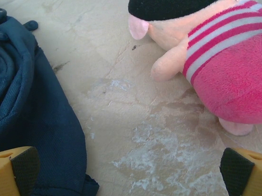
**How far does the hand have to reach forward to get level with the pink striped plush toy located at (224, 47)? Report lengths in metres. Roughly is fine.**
0.05 metres

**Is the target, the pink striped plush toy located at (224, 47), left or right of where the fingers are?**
Right

